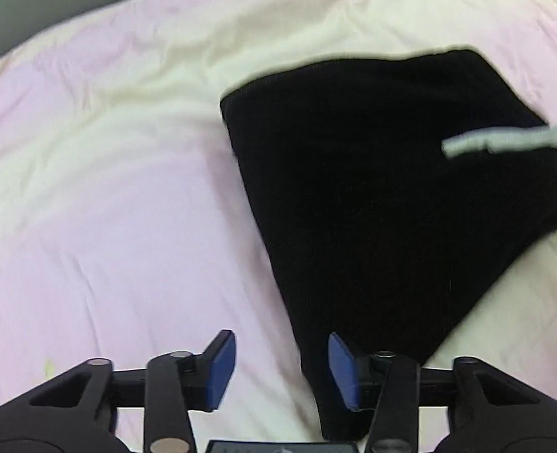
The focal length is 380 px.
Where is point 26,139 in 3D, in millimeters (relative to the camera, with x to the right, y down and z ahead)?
(-368, -132, 447)

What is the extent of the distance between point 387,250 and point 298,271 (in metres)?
0.072

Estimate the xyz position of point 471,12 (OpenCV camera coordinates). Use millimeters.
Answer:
(335, -381, 516)

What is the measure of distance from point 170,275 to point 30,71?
21.57 inches

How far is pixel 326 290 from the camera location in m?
0.273

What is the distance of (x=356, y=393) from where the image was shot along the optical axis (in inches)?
3.59

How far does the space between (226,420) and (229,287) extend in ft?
0.347

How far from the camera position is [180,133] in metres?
0.400

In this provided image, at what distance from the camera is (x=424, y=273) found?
27.5 centimetres

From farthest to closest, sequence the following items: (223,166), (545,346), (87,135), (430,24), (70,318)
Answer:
(430,24) > (87,135) > (223,166) > (70,318) > (545,346)

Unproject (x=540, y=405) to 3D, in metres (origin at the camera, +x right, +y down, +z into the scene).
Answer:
(0.057, 0.038, 0.060)

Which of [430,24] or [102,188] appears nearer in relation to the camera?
[102,188]

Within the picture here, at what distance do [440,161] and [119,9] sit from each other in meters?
0.750

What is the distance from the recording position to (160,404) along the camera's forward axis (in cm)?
7.3

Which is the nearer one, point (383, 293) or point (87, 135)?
point (383, 293)

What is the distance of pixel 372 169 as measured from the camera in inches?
12.02

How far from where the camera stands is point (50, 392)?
0.073 meters

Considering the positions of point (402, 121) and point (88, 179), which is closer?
point (402, 121)

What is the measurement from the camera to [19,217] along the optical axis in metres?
0.367

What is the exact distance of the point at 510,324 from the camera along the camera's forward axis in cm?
25.0

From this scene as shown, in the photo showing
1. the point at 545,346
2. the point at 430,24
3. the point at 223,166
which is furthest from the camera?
the point at 430,24

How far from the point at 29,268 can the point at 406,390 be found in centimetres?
38.5

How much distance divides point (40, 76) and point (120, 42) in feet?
0.562
